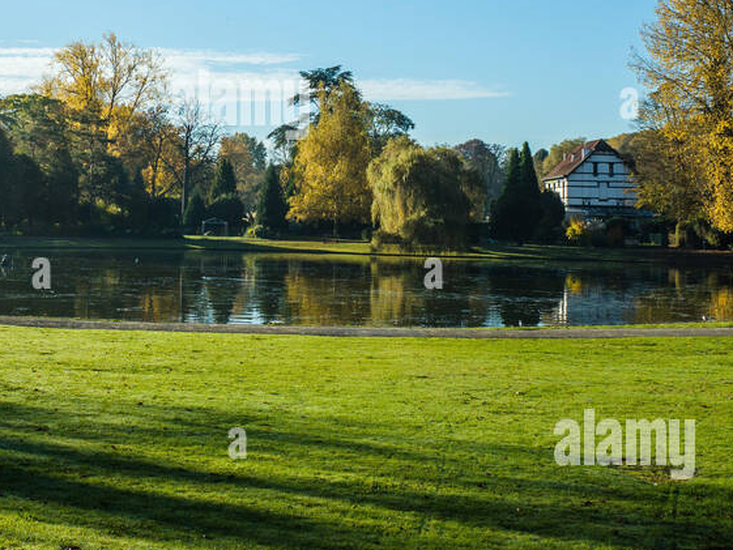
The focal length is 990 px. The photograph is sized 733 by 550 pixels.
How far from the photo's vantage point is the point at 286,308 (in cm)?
2942

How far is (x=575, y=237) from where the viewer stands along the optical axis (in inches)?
2603

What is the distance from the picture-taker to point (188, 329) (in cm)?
2148

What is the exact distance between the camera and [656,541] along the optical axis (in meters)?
8.04

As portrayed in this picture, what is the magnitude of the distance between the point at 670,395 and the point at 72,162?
5475cm

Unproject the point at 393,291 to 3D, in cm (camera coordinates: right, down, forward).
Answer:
(89, 56, 3616)

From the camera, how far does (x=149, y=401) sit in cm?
1245

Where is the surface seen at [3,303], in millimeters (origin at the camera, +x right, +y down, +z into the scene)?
(-10399, 860, 27603)

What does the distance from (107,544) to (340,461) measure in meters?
3.27

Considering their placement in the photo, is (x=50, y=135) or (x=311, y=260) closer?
(x=311, y=260)

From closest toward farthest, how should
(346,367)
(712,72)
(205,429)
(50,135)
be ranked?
(205,429), (346,367), (712,72), (50,135)

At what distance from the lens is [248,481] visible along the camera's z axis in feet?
29.6

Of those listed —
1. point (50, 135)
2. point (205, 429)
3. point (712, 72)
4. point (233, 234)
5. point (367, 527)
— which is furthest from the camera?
point (233, 234)

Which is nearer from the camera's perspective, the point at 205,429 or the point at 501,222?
the point at 205,429

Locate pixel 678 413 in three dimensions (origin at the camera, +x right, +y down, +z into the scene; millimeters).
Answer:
(3848, 1687, 13331)

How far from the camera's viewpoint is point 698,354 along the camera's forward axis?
1950 centimetres

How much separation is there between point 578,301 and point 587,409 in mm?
21722

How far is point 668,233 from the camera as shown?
6676cm

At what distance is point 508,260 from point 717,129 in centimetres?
1239

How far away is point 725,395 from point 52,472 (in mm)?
9812

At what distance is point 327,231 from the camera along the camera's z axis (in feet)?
241

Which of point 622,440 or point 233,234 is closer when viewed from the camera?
point 622,440

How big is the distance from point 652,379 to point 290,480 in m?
8.70
